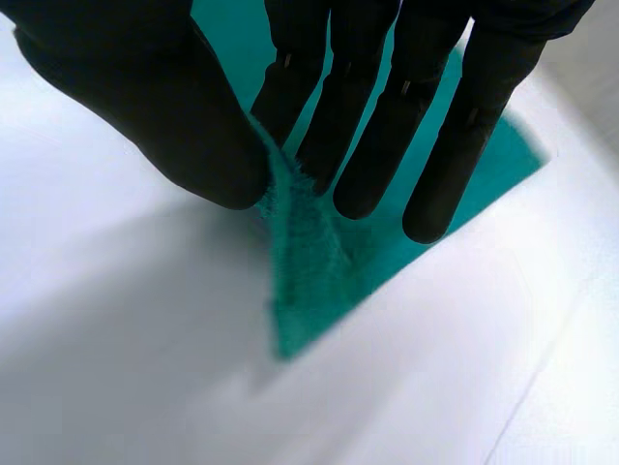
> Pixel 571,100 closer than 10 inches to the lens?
no
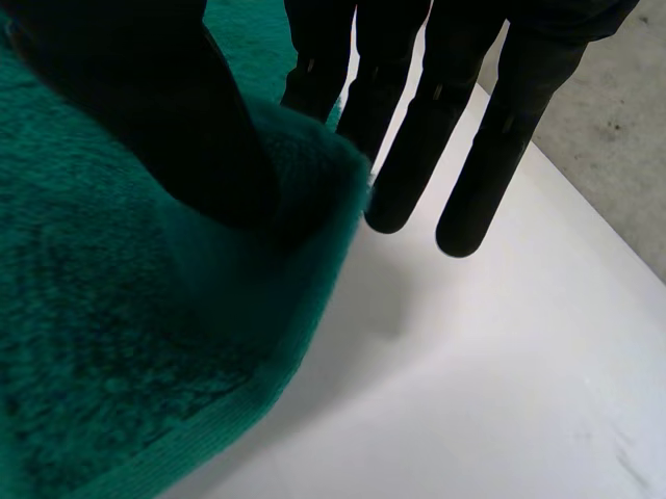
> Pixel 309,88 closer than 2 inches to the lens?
no
